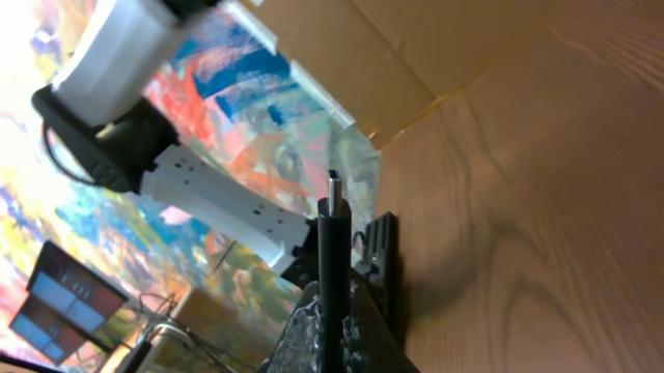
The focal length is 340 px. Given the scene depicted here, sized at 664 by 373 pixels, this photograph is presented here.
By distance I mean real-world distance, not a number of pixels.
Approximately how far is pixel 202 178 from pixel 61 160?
0.146 m

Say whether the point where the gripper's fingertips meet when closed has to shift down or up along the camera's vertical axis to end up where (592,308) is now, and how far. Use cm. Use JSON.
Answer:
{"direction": "down", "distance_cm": 7.3}

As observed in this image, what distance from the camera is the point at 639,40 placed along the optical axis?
0.473m

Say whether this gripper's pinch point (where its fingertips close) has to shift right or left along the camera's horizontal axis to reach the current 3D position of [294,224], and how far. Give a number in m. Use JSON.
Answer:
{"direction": "left", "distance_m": 0.043}

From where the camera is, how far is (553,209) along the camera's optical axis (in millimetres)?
389

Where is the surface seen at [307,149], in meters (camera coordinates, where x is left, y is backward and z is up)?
(0.064, -1.027, 0.107)

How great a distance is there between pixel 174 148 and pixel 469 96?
2.093 feet

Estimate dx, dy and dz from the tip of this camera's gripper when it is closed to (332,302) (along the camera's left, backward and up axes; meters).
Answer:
(-0.001, 0.016, 0.007)

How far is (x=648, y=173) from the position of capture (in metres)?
0.335

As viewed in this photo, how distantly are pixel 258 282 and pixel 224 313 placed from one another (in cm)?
30.7

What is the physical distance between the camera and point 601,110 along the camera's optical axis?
438 mm

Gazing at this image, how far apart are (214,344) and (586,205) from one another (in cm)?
158.3

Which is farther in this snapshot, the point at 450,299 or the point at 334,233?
the point at 450,299

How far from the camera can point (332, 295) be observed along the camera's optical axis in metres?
0.079

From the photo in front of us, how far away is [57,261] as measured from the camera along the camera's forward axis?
121.7 cm

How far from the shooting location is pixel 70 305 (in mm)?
1356

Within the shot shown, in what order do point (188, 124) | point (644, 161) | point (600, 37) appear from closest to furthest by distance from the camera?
point (644, 161) < point (600, 37) < point (188, 124)

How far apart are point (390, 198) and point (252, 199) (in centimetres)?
36.8

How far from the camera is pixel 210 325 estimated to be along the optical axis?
5.027ft

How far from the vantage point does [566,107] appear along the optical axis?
1.617ft

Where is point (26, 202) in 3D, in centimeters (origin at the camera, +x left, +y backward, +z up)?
(124.1, -136.7, -7.2)

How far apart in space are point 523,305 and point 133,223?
141.6 cm

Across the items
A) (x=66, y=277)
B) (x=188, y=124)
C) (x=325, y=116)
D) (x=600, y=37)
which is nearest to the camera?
(x=600, y=37)

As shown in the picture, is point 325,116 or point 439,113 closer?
point 439,113

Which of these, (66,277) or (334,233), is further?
(66,277)

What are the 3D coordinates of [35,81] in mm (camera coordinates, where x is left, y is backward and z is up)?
(894, -1017, 317)

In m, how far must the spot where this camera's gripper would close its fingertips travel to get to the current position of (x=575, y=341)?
0.299
